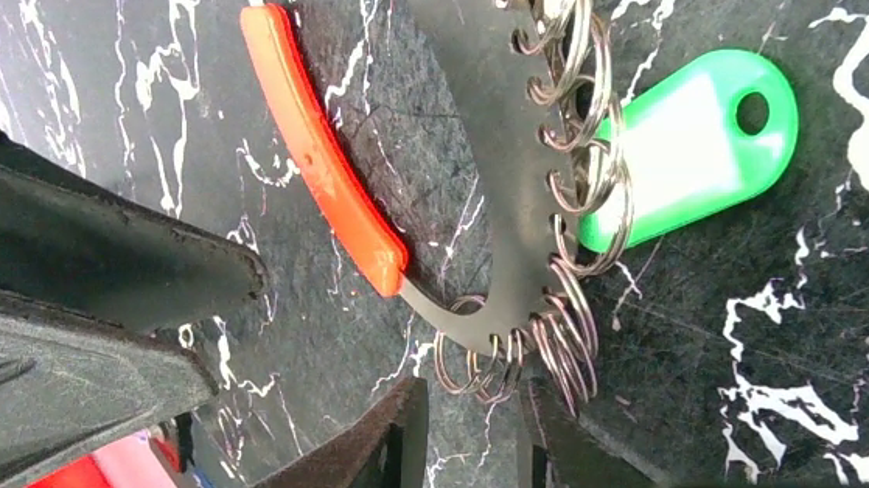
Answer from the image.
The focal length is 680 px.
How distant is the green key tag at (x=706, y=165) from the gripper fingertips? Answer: 2.9in
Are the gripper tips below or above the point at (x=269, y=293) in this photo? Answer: below
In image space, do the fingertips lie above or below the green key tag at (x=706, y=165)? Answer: below
